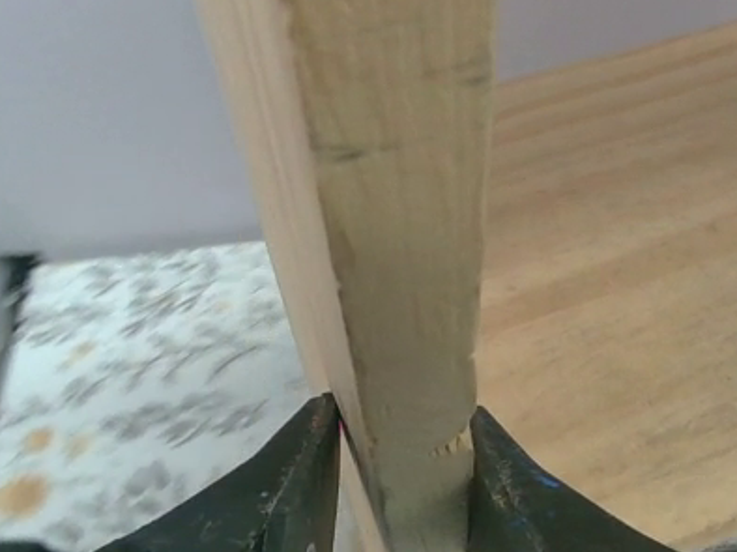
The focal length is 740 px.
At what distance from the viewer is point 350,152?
0.231ft

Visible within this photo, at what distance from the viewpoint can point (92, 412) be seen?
0.481 meters

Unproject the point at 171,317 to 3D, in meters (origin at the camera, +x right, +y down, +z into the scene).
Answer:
(-0.139, 0.030, 0.527)

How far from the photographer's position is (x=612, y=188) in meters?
0.252

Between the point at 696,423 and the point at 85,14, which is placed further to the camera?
the point at 85,14

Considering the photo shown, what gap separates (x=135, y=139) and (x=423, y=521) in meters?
0.433

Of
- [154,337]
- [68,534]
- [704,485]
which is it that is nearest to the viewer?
[704,485]

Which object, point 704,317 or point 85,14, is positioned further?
point 85,14

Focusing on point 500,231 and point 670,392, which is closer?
point 670,392

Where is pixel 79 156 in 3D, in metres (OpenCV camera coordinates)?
(-0.194, -0.080, 0.510)

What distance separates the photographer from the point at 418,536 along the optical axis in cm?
12.8

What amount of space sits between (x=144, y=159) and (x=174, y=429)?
18.5cm

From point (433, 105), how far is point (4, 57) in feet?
1.490

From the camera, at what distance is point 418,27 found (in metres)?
0.064

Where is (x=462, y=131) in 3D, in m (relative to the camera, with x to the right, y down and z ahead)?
(0.009, -0.014, 0.072)

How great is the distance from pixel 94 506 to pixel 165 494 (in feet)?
0.141

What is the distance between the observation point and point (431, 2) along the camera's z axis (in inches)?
2.47

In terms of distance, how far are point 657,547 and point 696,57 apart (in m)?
0.263

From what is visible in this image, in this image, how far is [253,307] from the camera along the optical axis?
52.5cm

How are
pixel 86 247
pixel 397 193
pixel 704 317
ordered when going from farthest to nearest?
pixel 86 247 → pixel 704 317 → pixel 397 193

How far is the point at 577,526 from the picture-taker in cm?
8.1

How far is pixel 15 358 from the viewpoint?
0.517 metres
